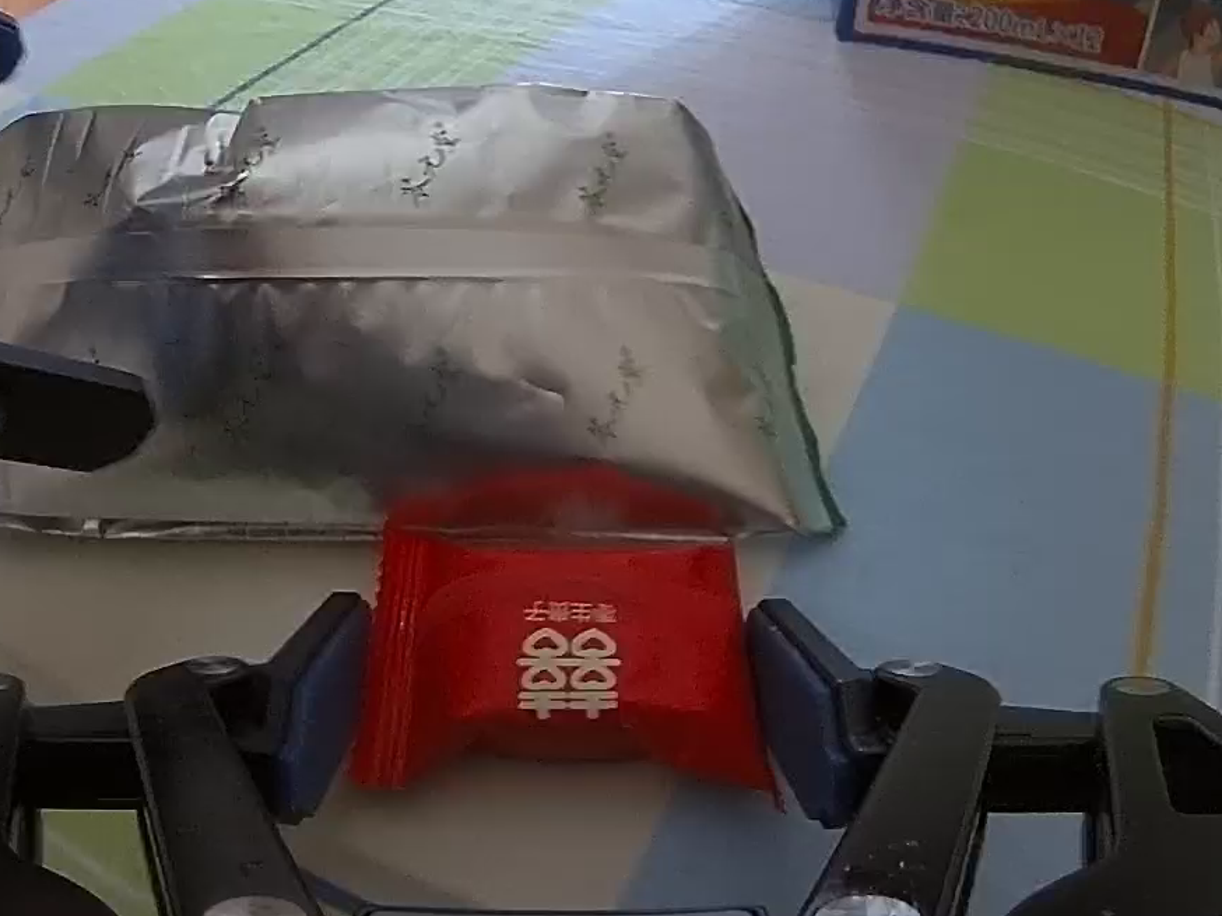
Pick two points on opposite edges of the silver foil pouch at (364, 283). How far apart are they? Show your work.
Actual size: about 7.8 cm
Edges: (363, 92), (367, 533)
Size in the image = sqrt((367 - 363)^2 + (533 - 92)^2) = 441 px
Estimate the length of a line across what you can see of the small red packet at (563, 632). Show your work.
Actual size: about 3.1 cm
Edges: (562, 758), (564, 541)
Size in the image = sqrt((564 - 562)^2 + (758 - 541)^2) = 217 px
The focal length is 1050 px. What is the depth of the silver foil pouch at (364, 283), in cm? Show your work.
Distance from the camera = focal length * actual size / size in the image = 1050 * 7.8 / 441 = 18.6 cm
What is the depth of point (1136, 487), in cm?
19.5
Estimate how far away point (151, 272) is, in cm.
17.0
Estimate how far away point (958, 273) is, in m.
0.25
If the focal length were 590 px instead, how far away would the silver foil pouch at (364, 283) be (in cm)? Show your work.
Distance from the camera = focal length * actual size / size in the image = 590 * 7.8 / 441 = 10.4 cm
